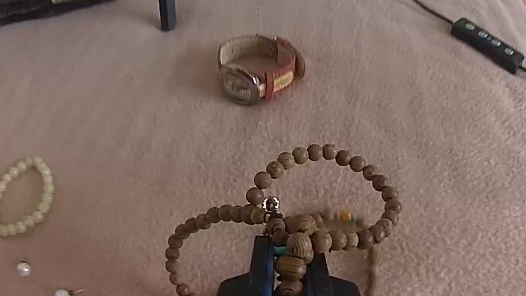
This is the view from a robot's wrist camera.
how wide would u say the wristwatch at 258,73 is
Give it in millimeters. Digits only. 60
